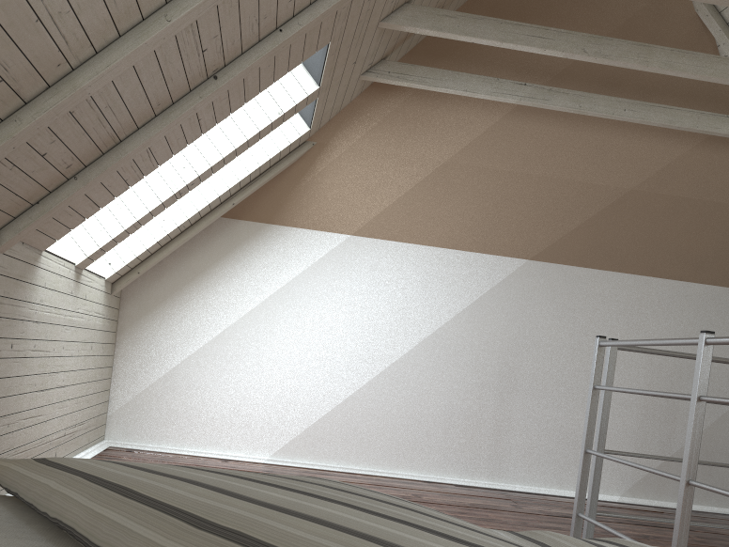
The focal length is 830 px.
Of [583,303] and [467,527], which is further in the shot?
[583,303]

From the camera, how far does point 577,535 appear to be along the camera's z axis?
10.3ft

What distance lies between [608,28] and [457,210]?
3.68 ft

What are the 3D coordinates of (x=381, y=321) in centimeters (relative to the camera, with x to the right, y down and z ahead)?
(10, 27, 456)

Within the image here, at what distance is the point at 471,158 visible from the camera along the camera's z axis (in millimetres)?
4381

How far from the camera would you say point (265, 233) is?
4529 millimetres

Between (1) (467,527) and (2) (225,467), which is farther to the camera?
(2) (225,467)

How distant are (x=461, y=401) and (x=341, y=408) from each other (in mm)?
676

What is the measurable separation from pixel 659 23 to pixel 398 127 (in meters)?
1.29

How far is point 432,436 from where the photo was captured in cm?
454

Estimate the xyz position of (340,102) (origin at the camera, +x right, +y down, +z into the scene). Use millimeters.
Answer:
(-116, -800, 4057)

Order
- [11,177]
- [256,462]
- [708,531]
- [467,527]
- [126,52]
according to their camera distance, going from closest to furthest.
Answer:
[467,527] → [126,52] → [11,177] → [708,531] → [256,462]

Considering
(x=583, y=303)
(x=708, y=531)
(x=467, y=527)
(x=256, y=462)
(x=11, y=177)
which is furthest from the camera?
(x=583, y=303)

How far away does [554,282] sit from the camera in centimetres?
470

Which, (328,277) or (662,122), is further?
(328,277)

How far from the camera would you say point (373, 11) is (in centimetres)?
305

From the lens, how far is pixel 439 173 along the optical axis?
4.41m

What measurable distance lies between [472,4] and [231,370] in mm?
2170

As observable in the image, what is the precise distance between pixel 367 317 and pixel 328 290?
260mm

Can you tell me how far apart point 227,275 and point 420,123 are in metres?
1.28

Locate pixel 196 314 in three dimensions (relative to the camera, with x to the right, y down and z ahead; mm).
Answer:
(-905, 221, 4442)

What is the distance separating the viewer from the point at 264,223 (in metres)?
4.53

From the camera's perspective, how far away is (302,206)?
449 cm
